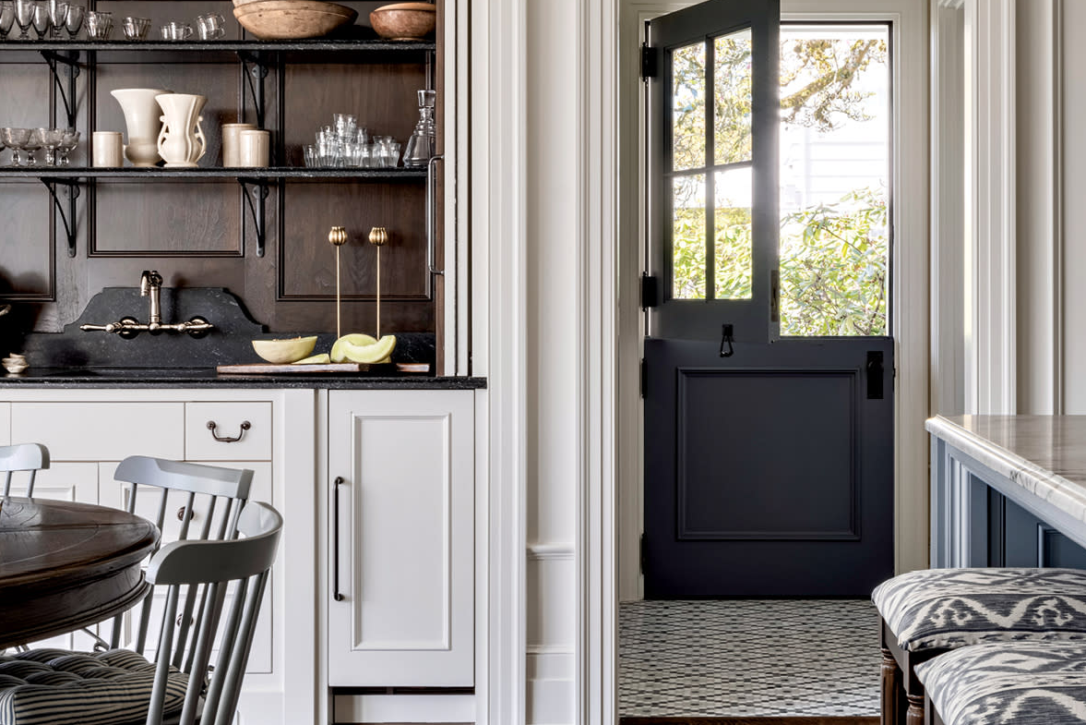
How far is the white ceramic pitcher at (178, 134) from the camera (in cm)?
435.2
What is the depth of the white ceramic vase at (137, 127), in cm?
440.6
